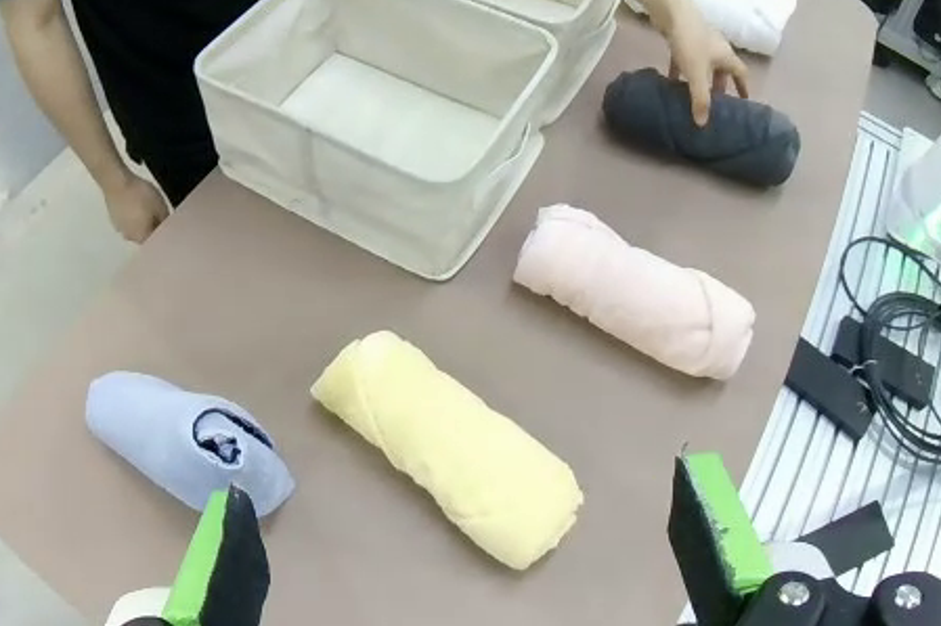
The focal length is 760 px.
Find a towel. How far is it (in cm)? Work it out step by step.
Pixel: (497, 484)
Edge pixels: (339, 352), (561, 537)
Span in the image = sqrt((561 - 339)**2 + (537 - 352)**2) = 289 px
True span ~ 22.0 cm
Depth = focal length * true span / span in the image = 760 * 22.0 / 289 = 57.9 cm
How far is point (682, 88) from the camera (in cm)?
72.2
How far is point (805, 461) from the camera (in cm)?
74.1
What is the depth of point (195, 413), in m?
0.469
